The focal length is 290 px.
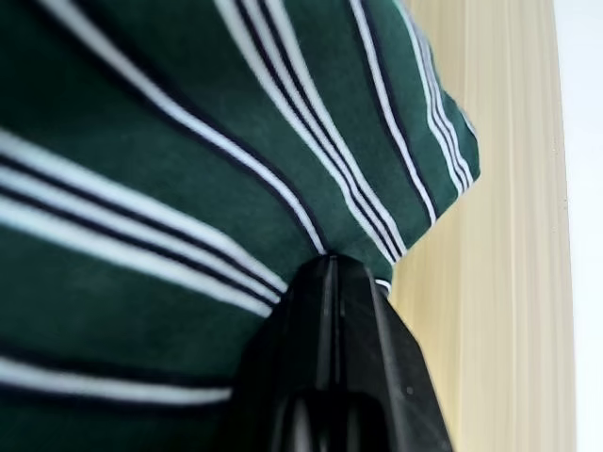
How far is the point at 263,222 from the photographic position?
0.08 m

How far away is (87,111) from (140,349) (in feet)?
0.15

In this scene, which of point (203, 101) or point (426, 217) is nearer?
point (203, 101)

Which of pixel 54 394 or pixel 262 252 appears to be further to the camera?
pixel 262 252

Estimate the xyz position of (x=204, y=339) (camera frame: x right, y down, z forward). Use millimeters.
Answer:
(-24, 23, 68)

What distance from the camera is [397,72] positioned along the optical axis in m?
0.10

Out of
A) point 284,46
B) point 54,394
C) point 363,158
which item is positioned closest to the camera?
point 54,394

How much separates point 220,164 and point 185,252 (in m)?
0.02

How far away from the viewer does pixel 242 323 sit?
7.4cm

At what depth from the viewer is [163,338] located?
0.06 metres

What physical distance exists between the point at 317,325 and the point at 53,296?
0.163 feet

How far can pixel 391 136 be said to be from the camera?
0.10 metres

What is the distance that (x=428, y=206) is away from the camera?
123mm

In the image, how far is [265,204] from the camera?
0.08 metres

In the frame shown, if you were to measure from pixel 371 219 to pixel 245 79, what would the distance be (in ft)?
0.20

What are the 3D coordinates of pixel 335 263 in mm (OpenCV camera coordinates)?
(8, 6, 87)

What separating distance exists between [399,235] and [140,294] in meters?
0.09

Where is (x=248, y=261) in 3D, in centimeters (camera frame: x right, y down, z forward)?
(-1.5, 0.5, 7.4)

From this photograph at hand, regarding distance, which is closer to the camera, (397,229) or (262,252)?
(262,252)

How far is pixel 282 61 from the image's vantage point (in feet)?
0.23

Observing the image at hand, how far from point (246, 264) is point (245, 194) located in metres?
0.02

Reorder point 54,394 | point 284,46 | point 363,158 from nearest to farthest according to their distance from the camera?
point 54,394 < point 284,46 < point 363,158

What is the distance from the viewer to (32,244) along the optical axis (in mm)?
45
